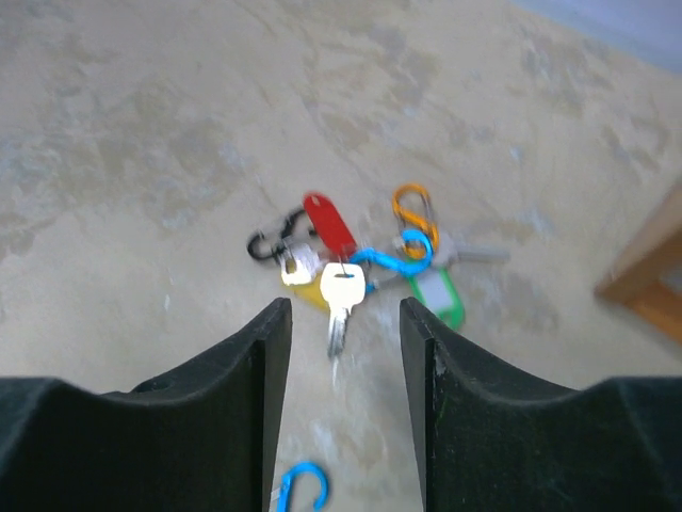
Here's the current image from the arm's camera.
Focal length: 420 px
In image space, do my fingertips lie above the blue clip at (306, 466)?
Yes.

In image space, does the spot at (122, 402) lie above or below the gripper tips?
Below.

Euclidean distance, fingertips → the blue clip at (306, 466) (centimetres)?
10.8 cm.

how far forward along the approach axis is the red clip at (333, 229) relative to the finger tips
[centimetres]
9.3 cm.

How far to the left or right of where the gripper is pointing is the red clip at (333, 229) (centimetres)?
0.8 cm to the left.

